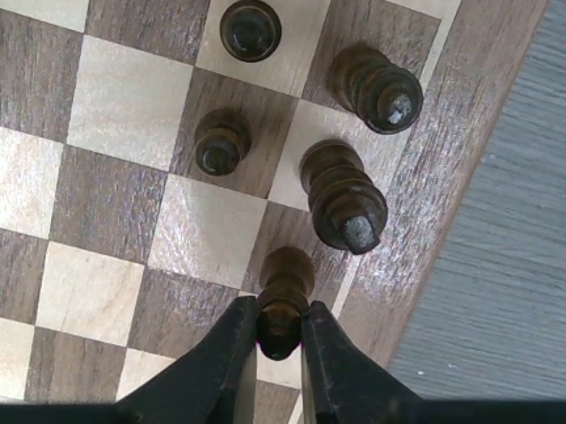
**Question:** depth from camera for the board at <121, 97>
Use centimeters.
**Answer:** Its depth is about 15.7 cm.

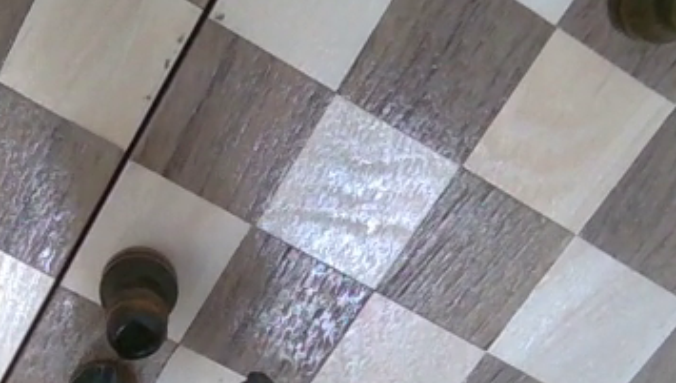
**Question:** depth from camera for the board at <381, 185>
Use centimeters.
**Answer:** Its depth is about 17.1 cm.

